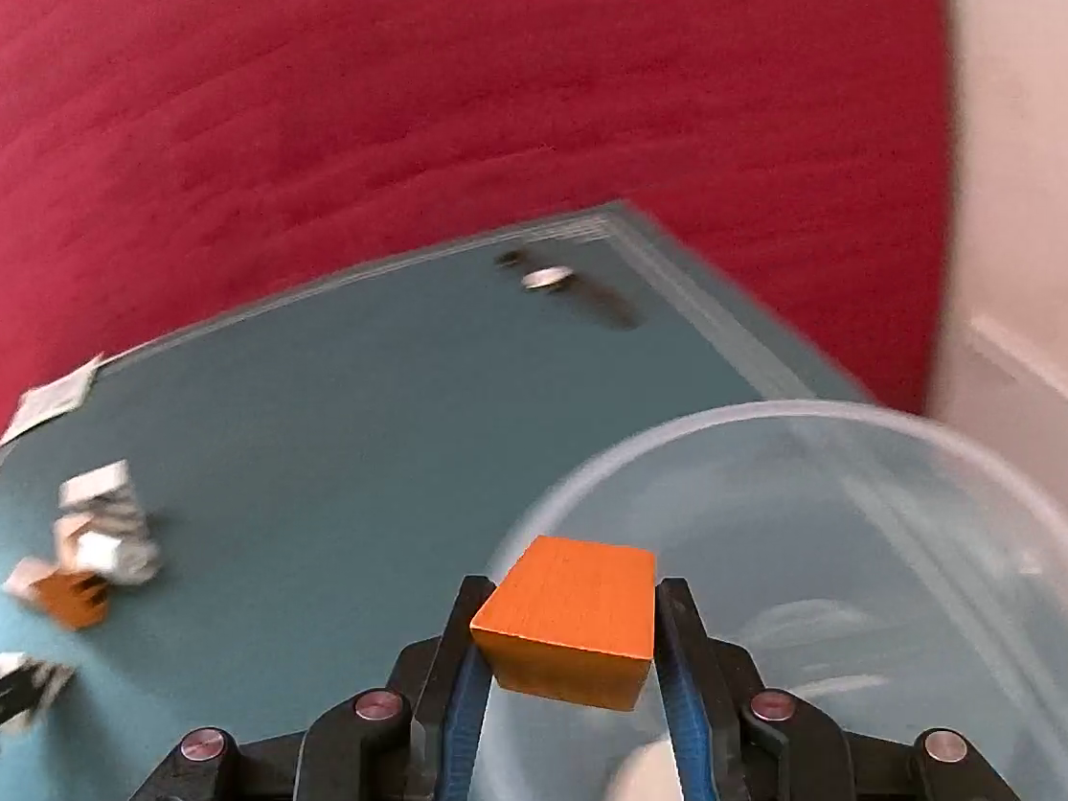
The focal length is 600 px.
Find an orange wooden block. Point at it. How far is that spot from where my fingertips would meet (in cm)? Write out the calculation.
Where the fingertips would meet: pixel (575, 605), depth: about 12.9 cm
Orange wooden block: pixel (570, 621), depth: about 10.3 cm
Forward = object depth - fingertip depth = 10.3 - 12.9 = -2.6 cm
Right of the fingertips: about -0.1 cm
Down from the fingertips: about -0.4 cm
Distance = sqrt(forward^2 + right^2 + down^2) = sqrt((-2.6)^2 + (-0.1)^2 + (-0.4)^2) = 2.6 cm
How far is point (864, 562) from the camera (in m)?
0.219
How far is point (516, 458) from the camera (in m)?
0.304
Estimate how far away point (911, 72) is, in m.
0.562
